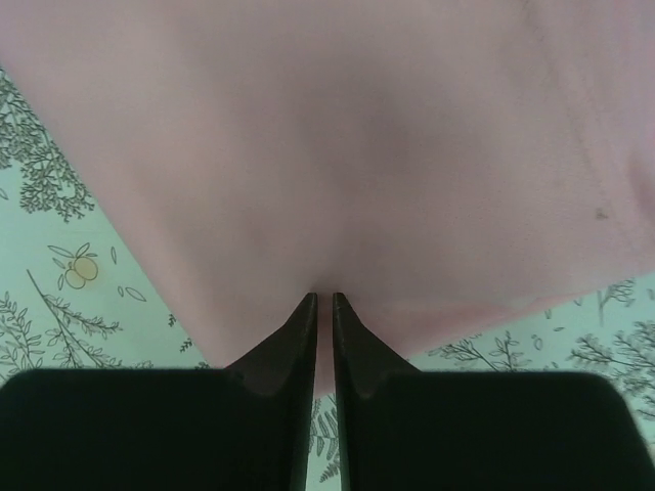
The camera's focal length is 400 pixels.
Which one is more in the foreground, the spot at pixel [612, 171] or the spot at pixel [322, 443]?
the spot at pixel [612, 171]
Give me the range from the camera to the spot at pixel [590, 199]. Roughly is fine.
around 5in
What distance separates the spot at pixel [31, 226] from the camera? Roughly is fine.
around 6in
For the log: distance between the spot at pixel [200, 210] and the spot at pixel [590, 199]? Roughly is fine.
around 5in
